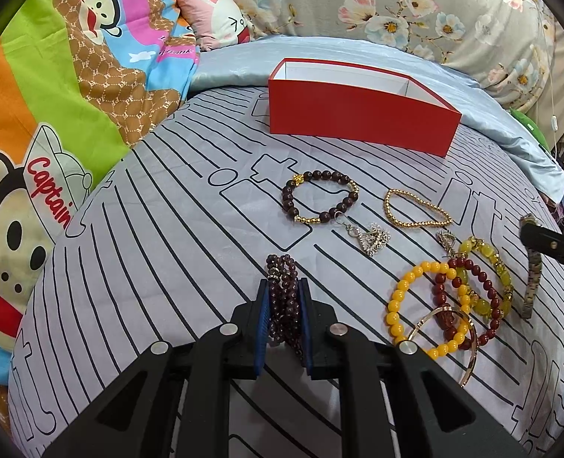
[request] Is the gap between the camera and pixel (x=144, y=318) smaller than 10 inches? True or false?
[reply] True
[request] Is the gap between the camera and pixel (x=287, y=299) smaller than 3.2 inches? True or false?
[reply] False
[request] Is the gap between the camera and pixel (x=210, y=196) smaller than 13 inches? True or false?
[reply] True
